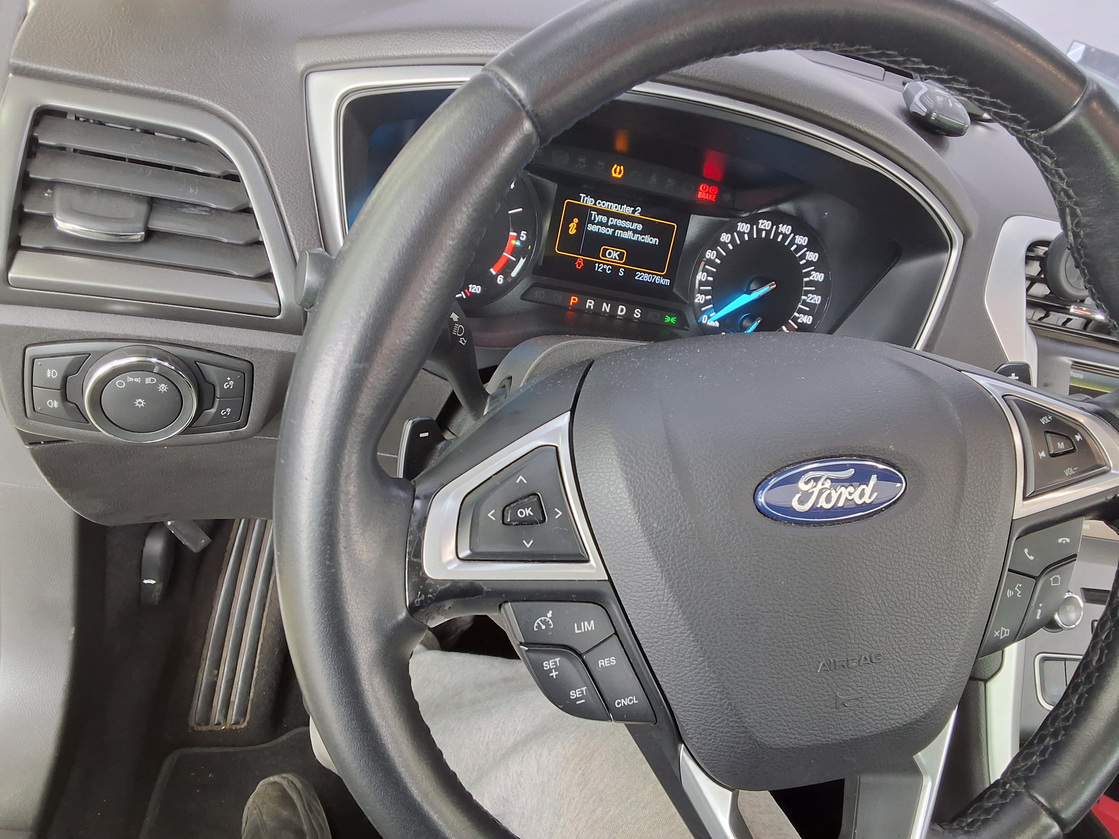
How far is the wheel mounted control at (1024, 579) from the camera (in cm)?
36.3
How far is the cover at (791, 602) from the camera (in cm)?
34.3
